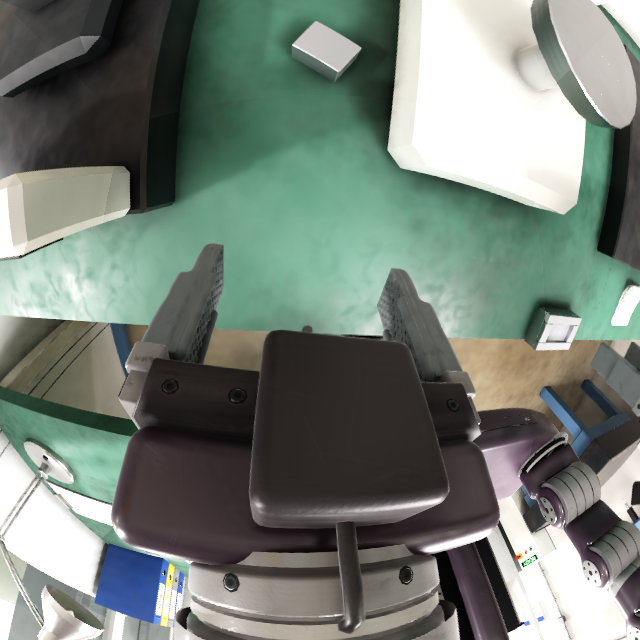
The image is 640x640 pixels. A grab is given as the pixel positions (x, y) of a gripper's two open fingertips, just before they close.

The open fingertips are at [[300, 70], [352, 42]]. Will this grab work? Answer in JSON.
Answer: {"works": true}

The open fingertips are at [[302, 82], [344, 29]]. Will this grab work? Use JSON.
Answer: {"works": true}

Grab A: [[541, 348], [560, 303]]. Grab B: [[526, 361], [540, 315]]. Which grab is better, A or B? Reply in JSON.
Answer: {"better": "A", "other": "finger_hits_object"}

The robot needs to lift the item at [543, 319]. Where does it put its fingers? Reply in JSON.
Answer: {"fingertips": [[532, 350], [552, 299]]}

